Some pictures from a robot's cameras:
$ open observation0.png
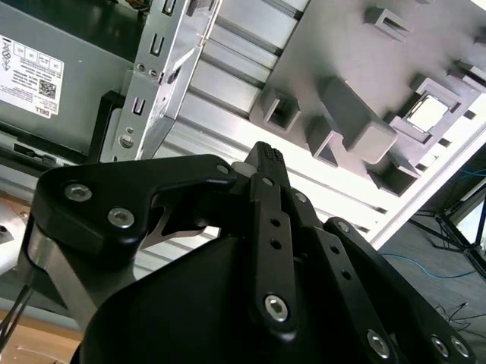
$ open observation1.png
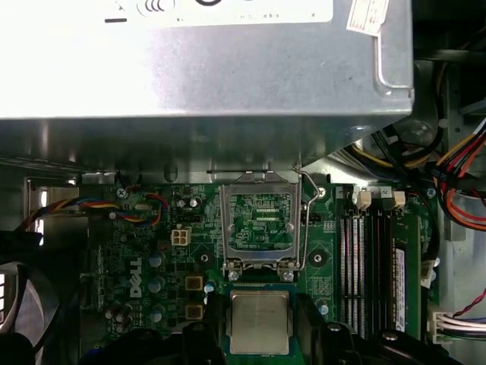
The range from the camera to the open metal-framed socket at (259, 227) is 20 cm.
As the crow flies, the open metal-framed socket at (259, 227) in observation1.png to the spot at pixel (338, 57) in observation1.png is 15 cm.
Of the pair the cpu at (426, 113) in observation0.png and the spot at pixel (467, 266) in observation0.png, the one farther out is the spot at pixel (467, 266) in observation0.png.
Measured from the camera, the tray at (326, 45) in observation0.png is 31 cm away.
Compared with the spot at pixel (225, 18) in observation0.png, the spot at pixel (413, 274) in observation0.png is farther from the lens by 142 cm.
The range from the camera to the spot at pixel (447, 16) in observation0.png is 29 cm.
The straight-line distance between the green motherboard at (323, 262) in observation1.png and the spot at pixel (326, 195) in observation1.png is 5 cm.
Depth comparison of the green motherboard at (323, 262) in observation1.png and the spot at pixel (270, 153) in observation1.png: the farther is the green motherboard at (323, 262) in observation1.png.
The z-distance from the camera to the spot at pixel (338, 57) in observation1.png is 6 cm.
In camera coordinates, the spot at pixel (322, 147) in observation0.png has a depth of 33 cm.
